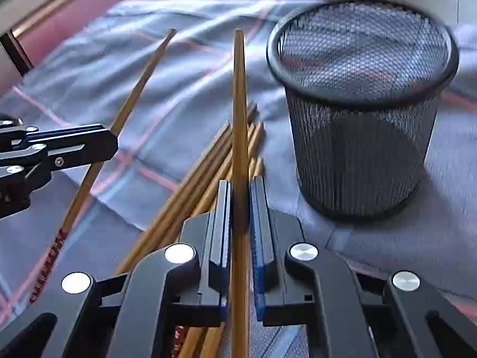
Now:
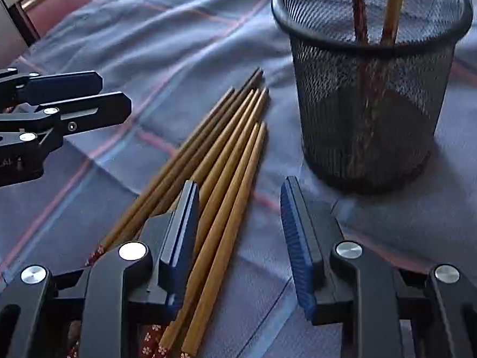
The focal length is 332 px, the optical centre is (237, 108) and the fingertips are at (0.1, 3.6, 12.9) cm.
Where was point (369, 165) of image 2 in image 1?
[362, 195]
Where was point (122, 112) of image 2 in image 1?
[109, 149]
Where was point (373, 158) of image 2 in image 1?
[365, 188]
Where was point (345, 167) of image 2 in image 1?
[339, 199]
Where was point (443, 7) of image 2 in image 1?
[432, 46]
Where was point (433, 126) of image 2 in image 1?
[422, 155]
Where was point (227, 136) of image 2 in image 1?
[225, 172]
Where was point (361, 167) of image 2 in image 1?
[355, 198]
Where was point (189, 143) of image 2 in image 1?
[189, 180]
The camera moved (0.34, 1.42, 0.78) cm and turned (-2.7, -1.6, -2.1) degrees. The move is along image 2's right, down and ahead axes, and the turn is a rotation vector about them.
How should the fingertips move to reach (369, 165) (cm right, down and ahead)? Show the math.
Match in image 1: (362, 195)
Lens distortion: too large to triangulate
Depth by eye ≈ 15.0 cm
Right of the camera ≈ 6.4 cm
Down from the camera ≈ 2.7 cm
Offset = (right, down, depth) − fingertips = (6.4, 2.7, 15.0) − (0.1, 3.6, 12.9) = (6.3, -0.9, 2.1) cm
Between the fingers? no
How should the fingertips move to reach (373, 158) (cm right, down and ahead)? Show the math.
Match in image 1: (365, 188)
Lens distortion: too large to triangulate
Depth by eye ≈ 14.7 cm
Right of the camera ≈ 6.5 cm
Down from the camera ≈ 2.4 cm
Offset = (right, down, depth) − fingertips = (6.5, 2.4, 14.7) − (0.1, 3.6, 12.9) = (6.4, -1.2, 1.8) cm
Between the fingers? no
